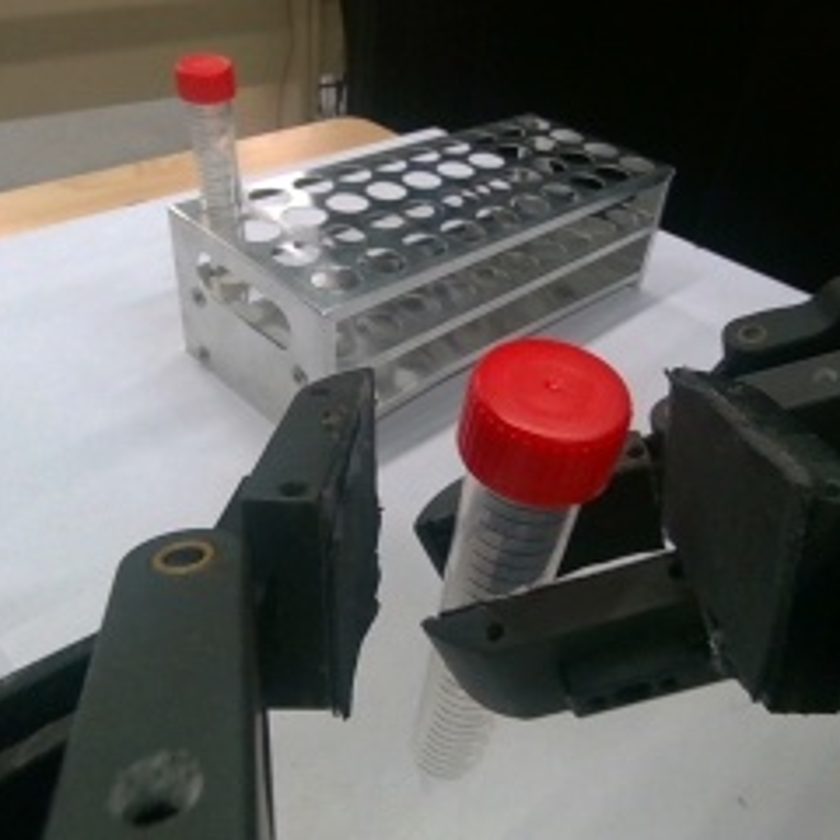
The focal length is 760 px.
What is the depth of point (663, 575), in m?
0.107
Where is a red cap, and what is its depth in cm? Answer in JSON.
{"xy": [544, 414], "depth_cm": 9.3}
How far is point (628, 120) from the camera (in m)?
1.170
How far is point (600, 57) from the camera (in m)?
1.163
